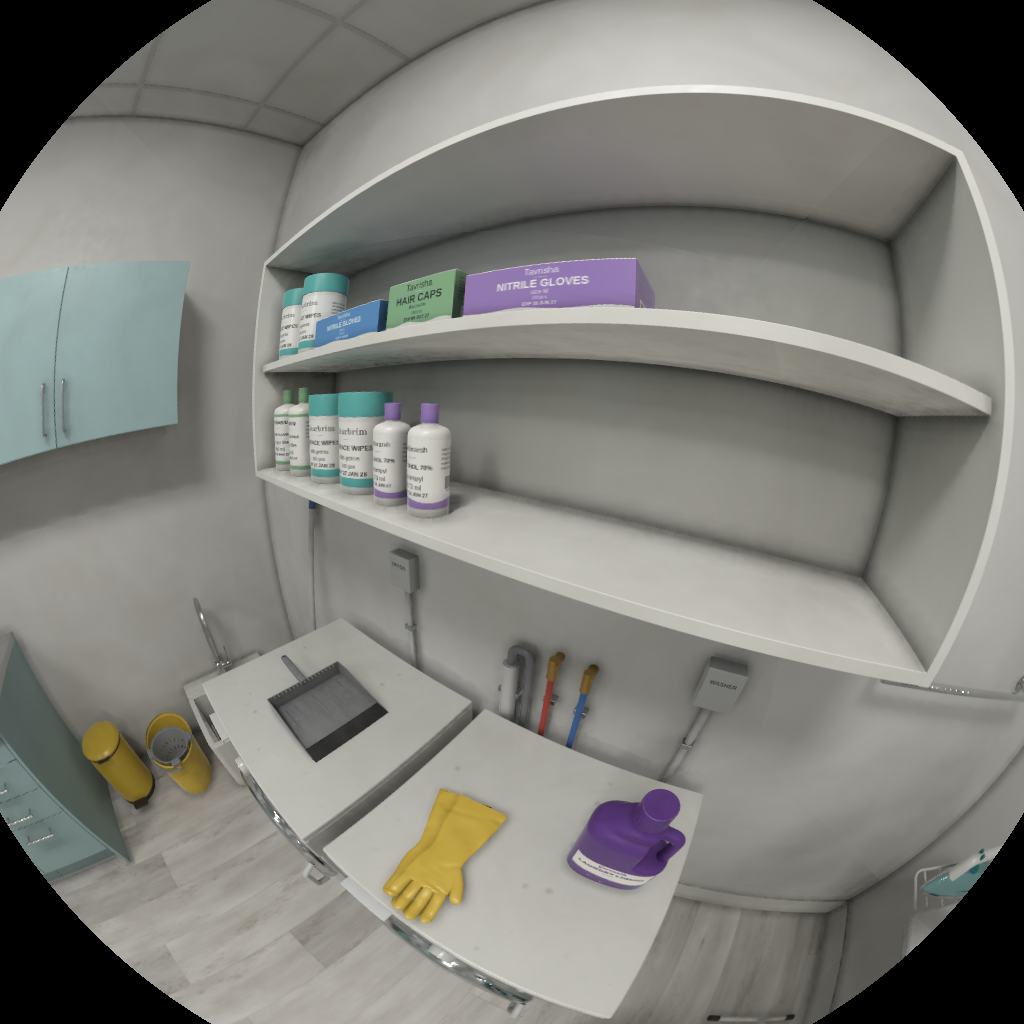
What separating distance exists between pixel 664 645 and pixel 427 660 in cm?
70.8

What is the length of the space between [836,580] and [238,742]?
1250 millimetres

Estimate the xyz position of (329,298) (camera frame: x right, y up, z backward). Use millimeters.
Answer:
(-398, 465, -613)

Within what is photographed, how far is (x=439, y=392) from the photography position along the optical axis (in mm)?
741

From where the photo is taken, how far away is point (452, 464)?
30.09 inches

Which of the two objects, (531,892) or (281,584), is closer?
(531,892)

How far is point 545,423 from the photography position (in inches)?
24.75

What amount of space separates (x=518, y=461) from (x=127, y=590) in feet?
5.71

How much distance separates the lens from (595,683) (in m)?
0.71

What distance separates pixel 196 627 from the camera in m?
1.20

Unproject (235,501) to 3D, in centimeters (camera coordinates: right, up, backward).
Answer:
(-130.0, 4.9, -133.4)

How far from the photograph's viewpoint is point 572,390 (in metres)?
0.59

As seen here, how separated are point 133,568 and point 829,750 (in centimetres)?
236.7

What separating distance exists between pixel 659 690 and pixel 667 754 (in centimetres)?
20.6

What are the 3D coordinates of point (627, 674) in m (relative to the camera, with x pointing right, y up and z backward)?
(0.238, -0.335, -0.660)

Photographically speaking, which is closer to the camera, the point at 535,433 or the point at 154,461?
the point at 535,433

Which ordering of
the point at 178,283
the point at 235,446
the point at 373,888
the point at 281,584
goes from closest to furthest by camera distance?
the point at 373,888, the point at 178,283, the point at 235,446, the point at 281,584

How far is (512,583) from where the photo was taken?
763 millimetres

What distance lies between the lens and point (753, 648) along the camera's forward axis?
271mm

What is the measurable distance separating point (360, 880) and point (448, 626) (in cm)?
67.0

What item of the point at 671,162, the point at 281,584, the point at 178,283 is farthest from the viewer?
the point at 281,584

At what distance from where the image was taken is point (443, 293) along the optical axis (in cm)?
41.6

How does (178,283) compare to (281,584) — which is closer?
(178,283)
